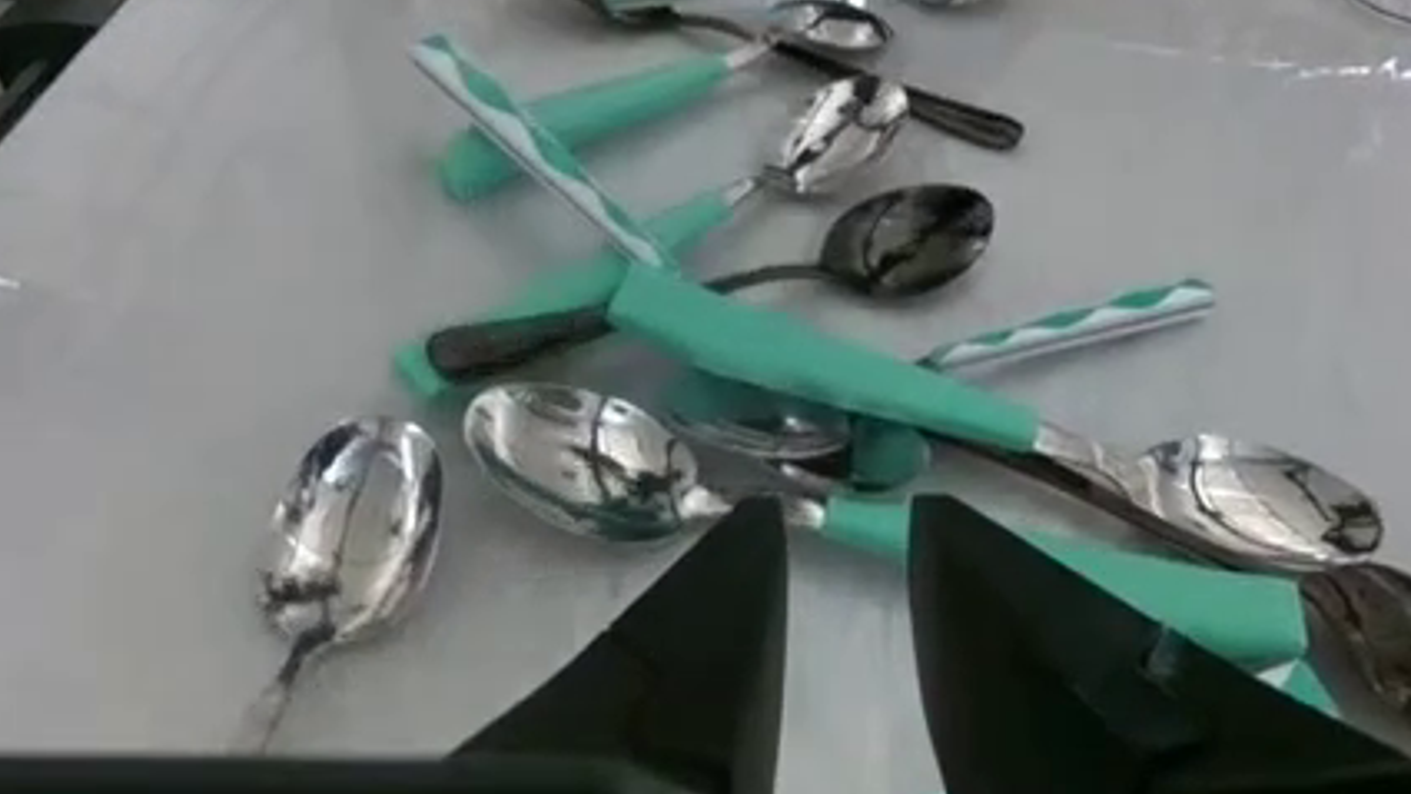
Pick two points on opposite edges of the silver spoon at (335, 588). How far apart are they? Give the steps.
Actual size ≈ 3.0 cm
Opposite edges: (265, 573), (411, 604)
Size in the image = √((411 − 265)² + (604 − 573)²) = 149 px
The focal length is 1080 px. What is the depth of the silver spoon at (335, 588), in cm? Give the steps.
Distance from the camera = focal length × actual size / size in the image = 1080 × 3.0 / 149 = 21.7 cm
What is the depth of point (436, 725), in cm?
21.3
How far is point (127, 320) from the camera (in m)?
0.276
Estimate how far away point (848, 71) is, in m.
0.388
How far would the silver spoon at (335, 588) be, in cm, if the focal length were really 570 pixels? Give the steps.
Distance from the camera = focal length × actual size / size in the image = 570 × 3.0 / 149 = 11.5 cm
